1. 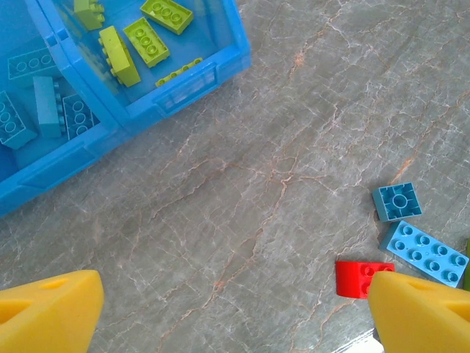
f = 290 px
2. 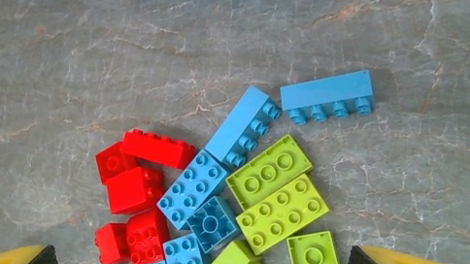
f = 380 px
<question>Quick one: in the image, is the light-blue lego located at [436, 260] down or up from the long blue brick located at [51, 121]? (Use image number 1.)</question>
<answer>Down</answer>
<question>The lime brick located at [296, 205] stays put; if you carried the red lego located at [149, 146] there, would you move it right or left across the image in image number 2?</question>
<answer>Right</answer>
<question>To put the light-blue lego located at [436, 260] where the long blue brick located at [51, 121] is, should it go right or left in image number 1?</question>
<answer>Left</answer>
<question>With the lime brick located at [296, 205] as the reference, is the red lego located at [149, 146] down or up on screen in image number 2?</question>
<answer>Up</answer>
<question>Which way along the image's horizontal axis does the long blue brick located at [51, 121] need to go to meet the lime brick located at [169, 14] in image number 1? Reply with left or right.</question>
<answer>Right</answer>
